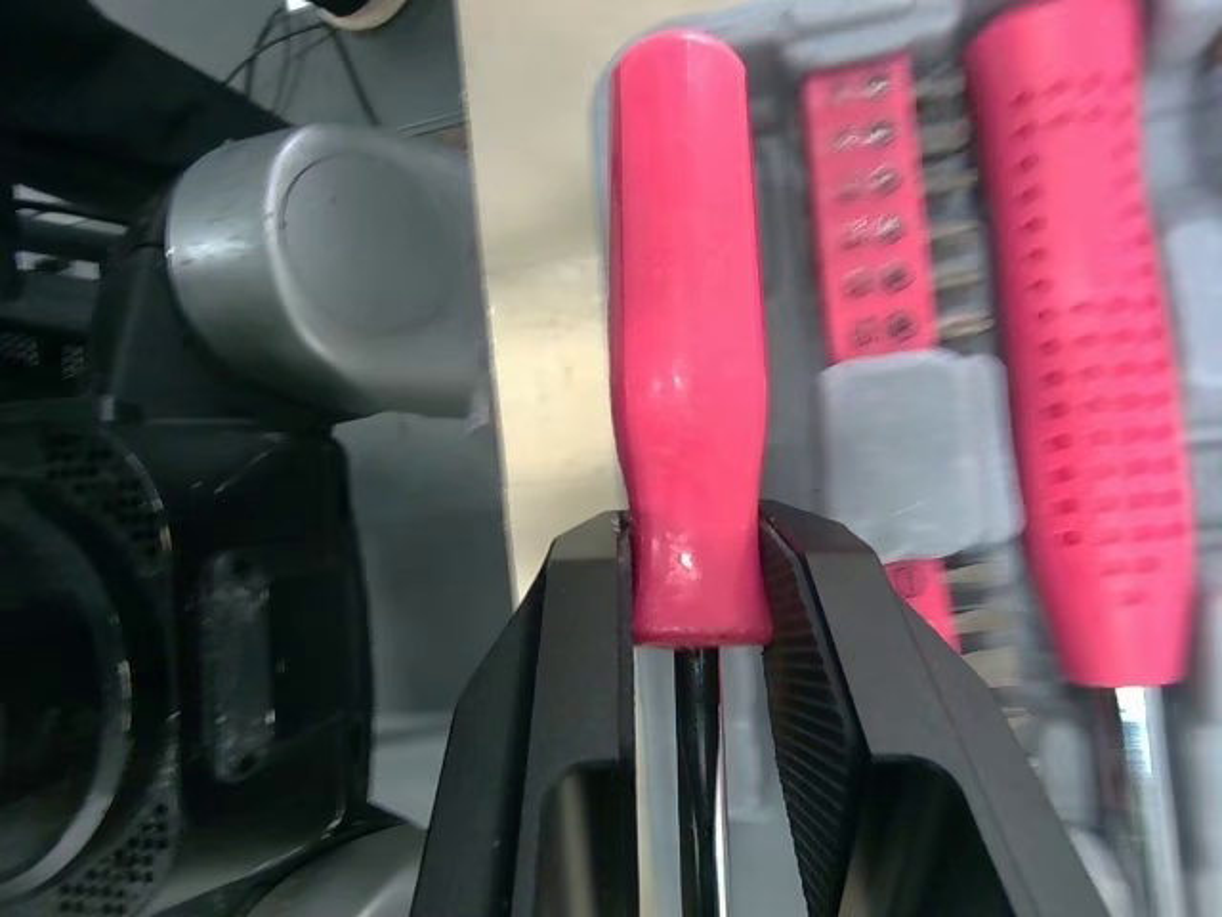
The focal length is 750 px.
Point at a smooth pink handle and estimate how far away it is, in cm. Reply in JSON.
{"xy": [690, 348], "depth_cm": 8.9}
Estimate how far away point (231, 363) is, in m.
0.235
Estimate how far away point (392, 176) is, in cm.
24.3
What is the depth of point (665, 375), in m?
0.089
